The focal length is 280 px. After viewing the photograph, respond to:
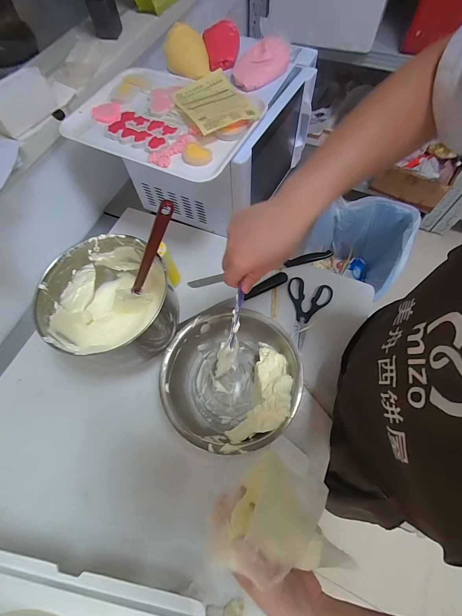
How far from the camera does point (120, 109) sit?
59.7cm

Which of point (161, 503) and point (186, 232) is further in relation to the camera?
point (186, 232)

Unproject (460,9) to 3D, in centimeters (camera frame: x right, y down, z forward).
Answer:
(73.5, -95.8, 90.5)

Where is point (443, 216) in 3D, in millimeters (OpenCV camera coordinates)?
(1154, -499, 1530)

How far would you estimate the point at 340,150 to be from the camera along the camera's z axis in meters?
0.32

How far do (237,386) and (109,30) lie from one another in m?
0.89

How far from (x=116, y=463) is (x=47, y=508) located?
130 millimetres

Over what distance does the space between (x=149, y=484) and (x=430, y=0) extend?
1597mm

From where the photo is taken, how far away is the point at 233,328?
461 mm

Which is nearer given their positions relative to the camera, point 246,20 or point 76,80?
point 76,80

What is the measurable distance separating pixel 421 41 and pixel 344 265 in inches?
33.94

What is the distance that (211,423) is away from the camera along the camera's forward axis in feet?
1.83

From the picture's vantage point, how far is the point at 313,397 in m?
0.58

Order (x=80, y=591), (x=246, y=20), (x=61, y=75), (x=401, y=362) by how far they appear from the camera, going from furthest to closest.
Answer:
(x=246, y=20) > (x=61, y=75) > (x=80, y=591) > (x=401, y=362)

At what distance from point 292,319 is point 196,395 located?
0.27 meters

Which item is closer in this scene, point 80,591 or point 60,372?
point 80,591

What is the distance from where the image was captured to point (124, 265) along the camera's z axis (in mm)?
600

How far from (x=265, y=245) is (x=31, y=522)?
628 mm

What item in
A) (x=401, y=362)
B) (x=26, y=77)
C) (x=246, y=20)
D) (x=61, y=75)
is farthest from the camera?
(x=246, y=20)

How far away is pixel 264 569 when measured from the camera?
0.28 m

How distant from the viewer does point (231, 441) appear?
0.50 metres

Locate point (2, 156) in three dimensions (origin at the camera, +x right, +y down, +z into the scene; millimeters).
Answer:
(-453, -301, 559)

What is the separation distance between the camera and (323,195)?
1.073 ft
